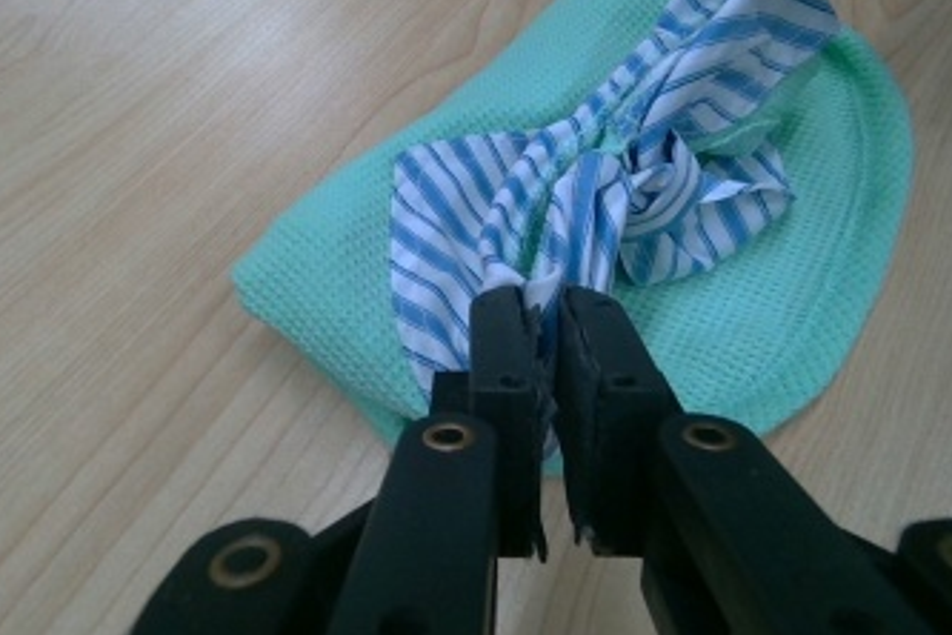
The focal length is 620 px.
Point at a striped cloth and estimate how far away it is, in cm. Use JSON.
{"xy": [536, 207], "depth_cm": 15.5}
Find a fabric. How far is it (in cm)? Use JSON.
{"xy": [750, 327], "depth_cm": 15.8}
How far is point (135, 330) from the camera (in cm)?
17.3
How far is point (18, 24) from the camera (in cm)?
23.5
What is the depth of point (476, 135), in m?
0.169
